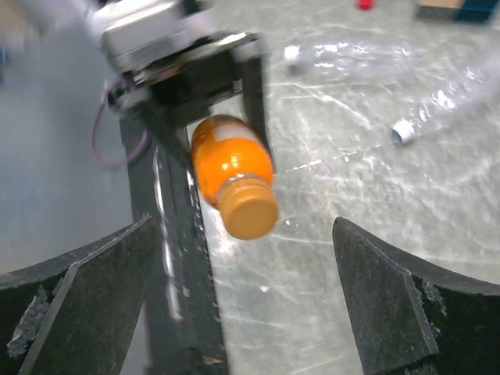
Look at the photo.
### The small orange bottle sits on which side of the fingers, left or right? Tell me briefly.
Should be left.

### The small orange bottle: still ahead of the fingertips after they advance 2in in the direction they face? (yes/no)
Yes.

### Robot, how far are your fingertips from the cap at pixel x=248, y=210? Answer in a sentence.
It's 2.1in.

